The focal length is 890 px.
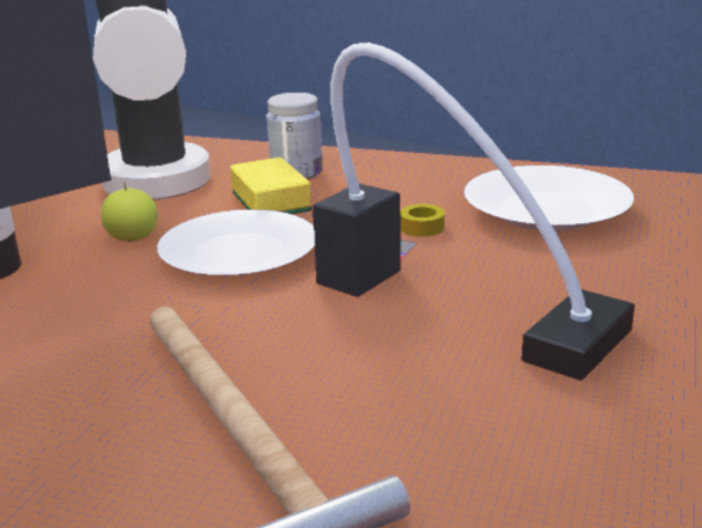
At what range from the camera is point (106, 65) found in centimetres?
103.9

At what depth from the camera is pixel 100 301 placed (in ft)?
2.83

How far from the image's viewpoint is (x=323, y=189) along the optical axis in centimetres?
112.4

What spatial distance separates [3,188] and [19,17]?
0.13 m

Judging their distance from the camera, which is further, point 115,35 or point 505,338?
point 115,35

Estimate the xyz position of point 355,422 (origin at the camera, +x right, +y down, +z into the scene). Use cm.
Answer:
(0.3, 11.9, 66.9)

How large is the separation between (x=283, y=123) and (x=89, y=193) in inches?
10.44

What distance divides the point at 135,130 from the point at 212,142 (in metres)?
0.23

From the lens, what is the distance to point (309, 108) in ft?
3.67

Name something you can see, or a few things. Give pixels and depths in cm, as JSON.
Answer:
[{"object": "sponge", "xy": [270, 186], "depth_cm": 103.3}, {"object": "hammer", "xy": [278, 471], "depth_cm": 58.2}, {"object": "plate", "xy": [236, 242], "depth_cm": 97.2}]

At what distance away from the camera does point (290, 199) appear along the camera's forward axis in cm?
104.1

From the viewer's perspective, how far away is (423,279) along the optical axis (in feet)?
2.90

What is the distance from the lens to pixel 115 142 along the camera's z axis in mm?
1337

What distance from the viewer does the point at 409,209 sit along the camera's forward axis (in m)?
1.00

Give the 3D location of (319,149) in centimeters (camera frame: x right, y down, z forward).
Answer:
(-4.0, -14.7, 115.3)

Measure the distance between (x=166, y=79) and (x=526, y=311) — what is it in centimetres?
52.1
